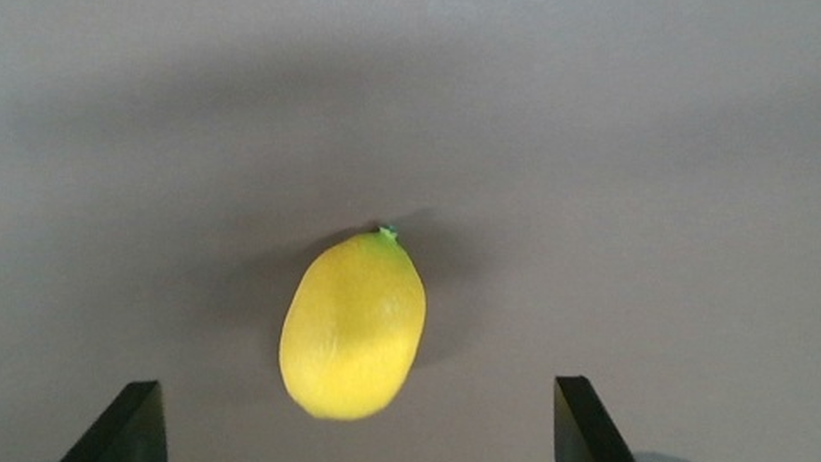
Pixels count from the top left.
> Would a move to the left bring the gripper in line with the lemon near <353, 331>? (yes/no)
Yes.
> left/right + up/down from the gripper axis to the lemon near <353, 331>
Left 1.0 cm and down 3.4 cm.
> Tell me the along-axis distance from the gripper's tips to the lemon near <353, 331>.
About 12.0 cm.
